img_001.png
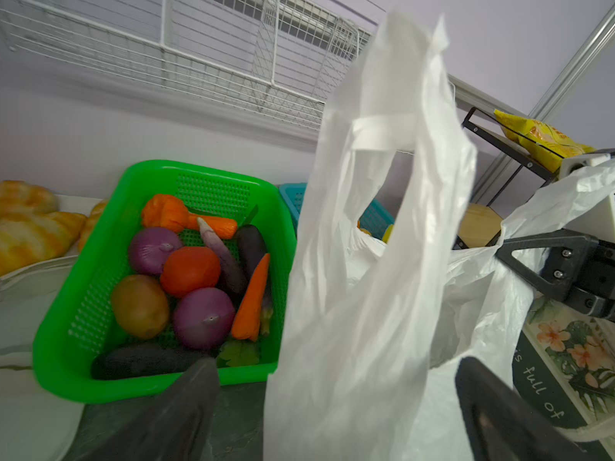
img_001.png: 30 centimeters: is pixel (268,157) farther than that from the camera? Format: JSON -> {"answer": true}
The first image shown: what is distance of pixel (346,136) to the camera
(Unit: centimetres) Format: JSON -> {"answer_cm": 7.9}
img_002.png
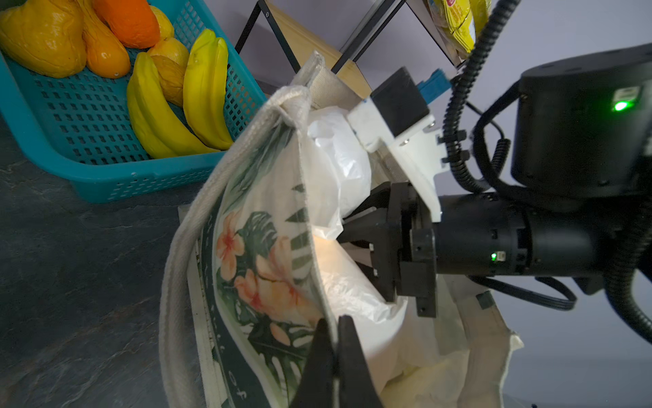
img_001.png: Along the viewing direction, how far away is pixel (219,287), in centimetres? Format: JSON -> {"answer_cm": 42.1}
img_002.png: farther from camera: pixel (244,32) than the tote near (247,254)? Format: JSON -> {"answer": true}
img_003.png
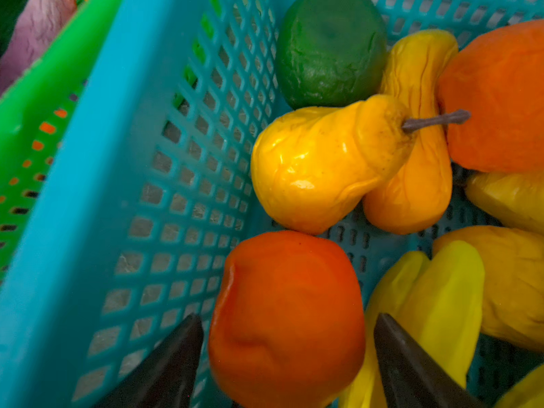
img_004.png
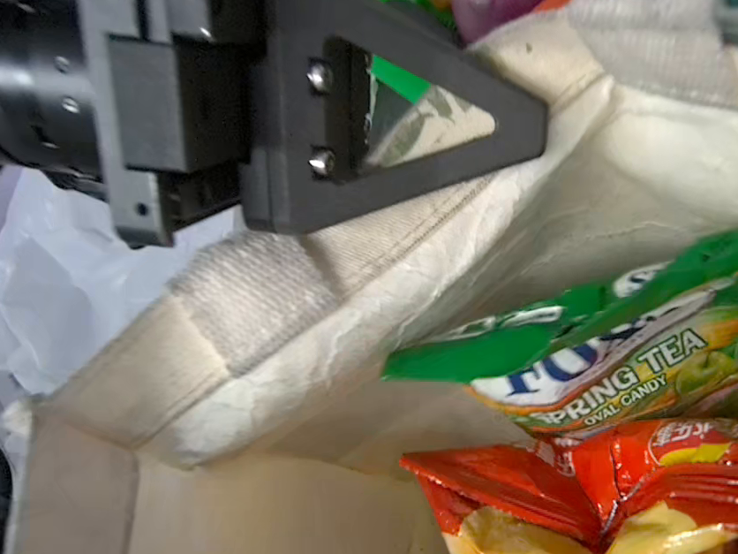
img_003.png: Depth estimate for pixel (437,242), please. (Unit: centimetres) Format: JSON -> {"answer_cm": 12.4}
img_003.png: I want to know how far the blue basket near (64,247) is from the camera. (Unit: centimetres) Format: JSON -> {"answer_cm": 6.0}
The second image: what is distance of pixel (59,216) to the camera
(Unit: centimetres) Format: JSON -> {"answer_cm": 22.3}
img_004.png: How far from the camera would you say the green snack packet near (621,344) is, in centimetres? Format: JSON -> {"answer_cm": 17.6}
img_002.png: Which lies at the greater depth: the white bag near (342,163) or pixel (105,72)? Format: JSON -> {"answer": "pixel (105,72)"}
